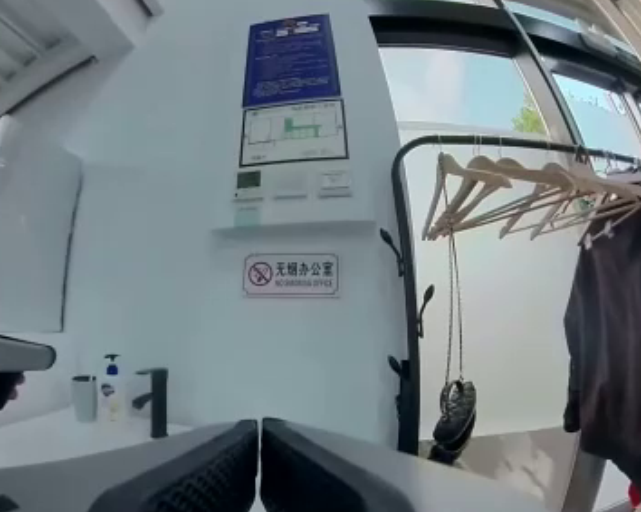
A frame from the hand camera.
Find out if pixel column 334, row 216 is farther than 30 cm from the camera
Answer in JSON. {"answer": true}
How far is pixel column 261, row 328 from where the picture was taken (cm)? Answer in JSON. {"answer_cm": 67}
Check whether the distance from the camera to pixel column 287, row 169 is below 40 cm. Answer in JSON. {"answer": false}
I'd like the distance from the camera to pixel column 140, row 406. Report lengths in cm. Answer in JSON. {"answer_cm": 46}
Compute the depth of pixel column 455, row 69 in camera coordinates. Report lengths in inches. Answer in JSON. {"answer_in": 51}
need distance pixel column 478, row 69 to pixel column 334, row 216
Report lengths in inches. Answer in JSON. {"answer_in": 55}
